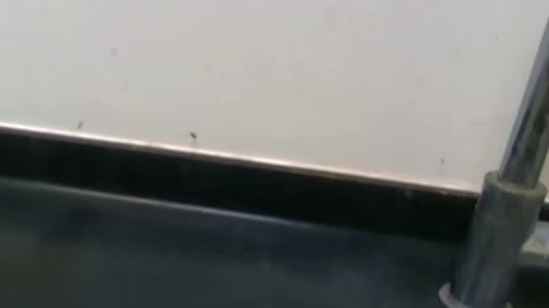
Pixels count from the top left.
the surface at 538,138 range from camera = 0.394 metres
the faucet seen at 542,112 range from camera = 0.388 metres
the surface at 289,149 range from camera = 0.514 metres
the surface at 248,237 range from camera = 0.481 metres
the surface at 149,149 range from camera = 0.505 metres
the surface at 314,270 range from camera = 0.450 metres
